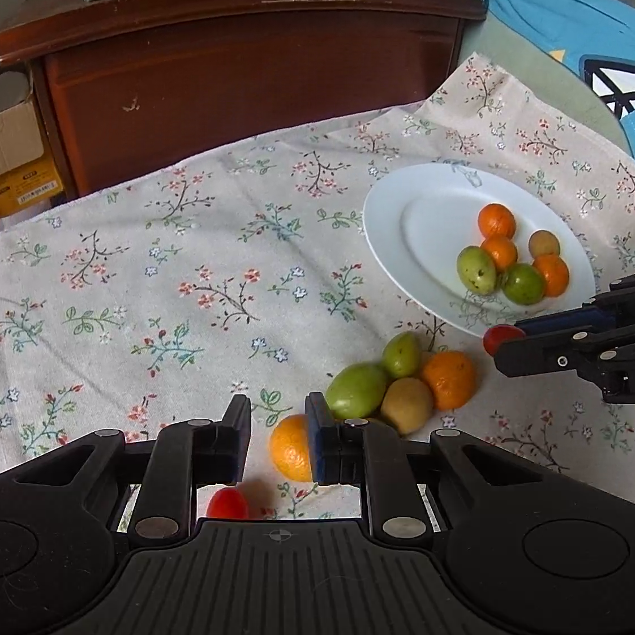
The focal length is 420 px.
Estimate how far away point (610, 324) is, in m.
0.161
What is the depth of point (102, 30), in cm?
23.7
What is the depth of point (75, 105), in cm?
28.2
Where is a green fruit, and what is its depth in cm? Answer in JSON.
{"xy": [354, 393], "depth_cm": 20.9}
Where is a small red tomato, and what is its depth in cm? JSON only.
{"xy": [228, 505], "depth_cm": 17.0}
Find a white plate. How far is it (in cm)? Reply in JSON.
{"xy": [420, 211], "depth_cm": 33.2}
